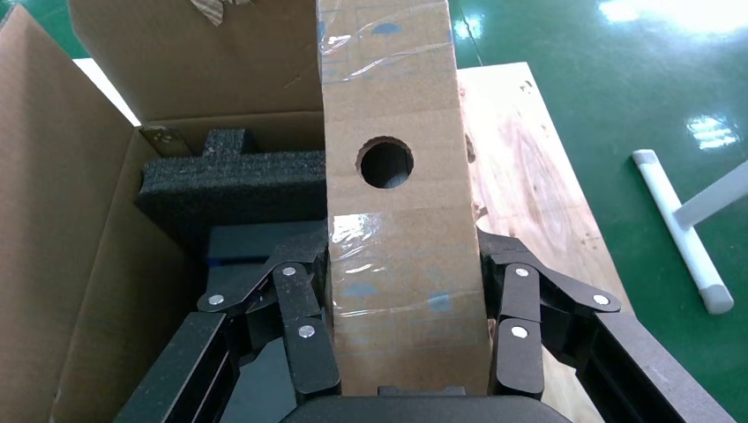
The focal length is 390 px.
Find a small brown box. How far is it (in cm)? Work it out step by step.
Location: (388, 220)
Endpoints: (327, 205), (470, 189)
Span in pixels = √((470 - 327)² + (205 - 189)²) = 144 px
True span ≈ 4.8 cm
Distance = focal length · true span / span in pixels = 390 · 4.8 / 144 = 13.0 cm
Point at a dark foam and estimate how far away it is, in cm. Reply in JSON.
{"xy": [237, 181], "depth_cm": 39.0}
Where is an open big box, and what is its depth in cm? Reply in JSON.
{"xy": [53, 265], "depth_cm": 29.4}
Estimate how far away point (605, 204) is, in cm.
118.5
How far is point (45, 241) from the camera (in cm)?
29.0
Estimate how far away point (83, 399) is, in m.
0.31
